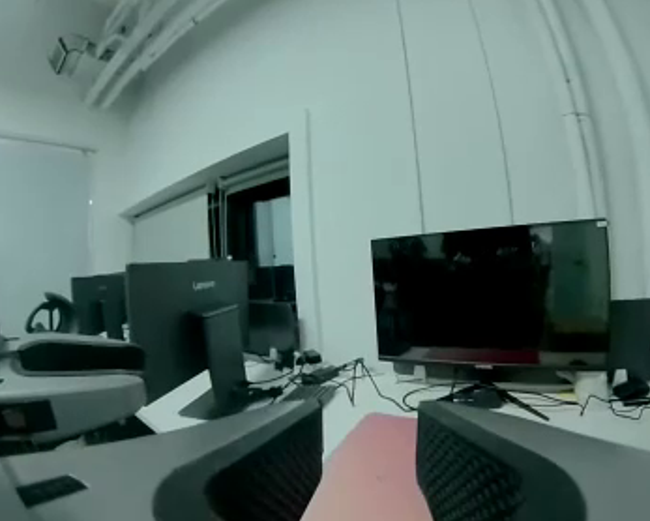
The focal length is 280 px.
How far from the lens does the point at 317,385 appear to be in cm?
89.4

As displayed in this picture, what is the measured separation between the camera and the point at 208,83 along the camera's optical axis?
1.664 meters

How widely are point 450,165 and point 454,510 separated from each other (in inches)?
38.90

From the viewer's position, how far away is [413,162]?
0.952m

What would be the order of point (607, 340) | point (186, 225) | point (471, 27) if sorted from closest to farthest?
point (607, 340), point (471, 27), point (186, 225)

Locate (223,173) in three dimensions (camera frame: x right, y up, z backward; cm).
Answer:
(-64.0, 53.7, -172.0)

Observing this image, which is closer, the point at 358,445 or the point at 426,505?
the point at 426,505

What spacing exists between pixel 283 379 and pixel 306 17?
1696 mm

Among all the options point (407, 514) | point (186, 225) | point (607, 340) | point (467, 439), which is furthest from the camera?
point (186, 225)

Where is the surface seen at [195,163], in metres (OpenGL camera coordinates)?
(-0.830, 0.602, -1.712)

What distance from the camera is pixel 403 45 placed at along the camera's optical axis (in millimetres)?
948

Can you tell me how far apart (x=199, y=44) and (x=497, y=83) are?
6.943 ft

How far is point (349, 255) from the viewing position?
1.107 meters

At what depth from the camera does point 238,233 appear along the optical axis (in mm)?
1832

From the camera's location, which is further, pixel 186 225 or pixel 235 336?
pixel 186 225

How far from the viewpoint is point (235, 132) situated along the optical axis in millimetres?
1491

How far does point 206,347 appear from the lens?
0.737 m

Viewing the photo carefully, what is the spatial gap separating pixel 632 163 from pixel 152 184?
2.764 m

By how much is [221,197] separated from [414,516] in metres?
1.868

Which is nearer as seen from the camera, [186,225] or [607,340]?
[607,340]

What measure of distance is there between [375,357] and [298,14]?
1.747 meters

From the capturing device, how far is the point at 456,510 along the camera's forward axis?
0.068 meters

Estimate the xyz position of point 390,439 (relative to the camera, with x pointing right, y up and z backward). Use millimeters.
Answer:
(137, -408, -567)
